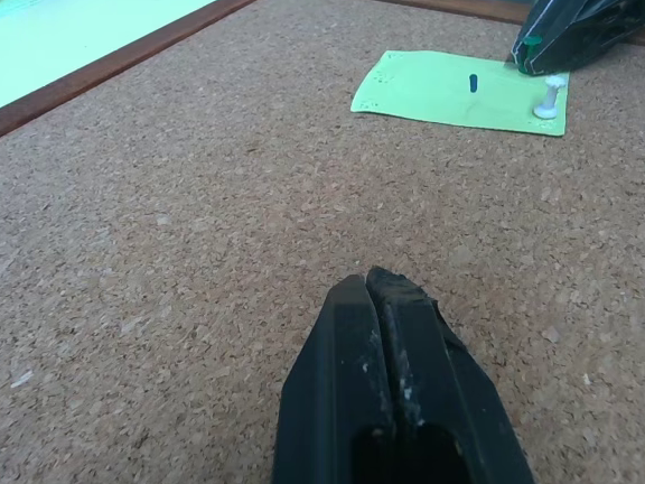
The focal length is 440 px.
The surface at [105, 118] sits 17.7 centimetres from the camera.
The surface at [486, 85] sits 16.8 centimetres from the camera.
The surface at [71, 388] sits 9.9 centimetres from the camera.
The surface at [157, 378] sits 9.9 centimetres from the camera.
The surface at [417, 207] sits 12.6 centimetres from the camera.
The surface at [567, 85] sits 16.3 centimetres from the camera.
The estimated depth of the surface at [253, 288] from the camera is 11.2 centimetres.
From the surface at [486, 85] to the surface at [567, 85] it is 3.0 centimetres.
